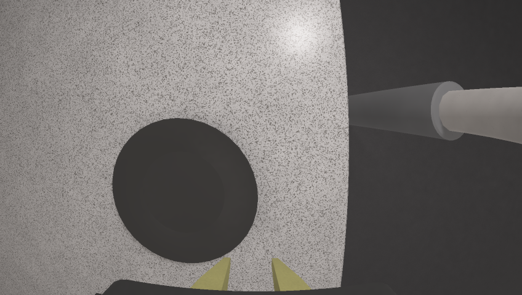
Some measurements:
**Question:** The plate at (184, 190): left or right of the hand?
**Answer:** left

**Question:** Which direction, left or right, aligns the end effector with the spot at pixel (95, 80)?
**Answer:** left

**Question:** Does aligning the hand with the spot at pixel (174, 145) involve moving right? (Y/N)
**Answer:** N

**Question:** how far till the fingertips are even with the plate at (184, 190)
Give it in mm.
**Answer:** 216 mm

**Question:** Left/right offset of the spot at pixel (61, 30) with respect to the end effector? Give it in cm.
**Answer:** 30.6 cm to the left

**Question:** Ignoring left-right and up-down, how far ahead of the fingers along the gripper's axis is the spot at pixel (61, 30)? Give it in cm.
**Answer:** 19.5 cm

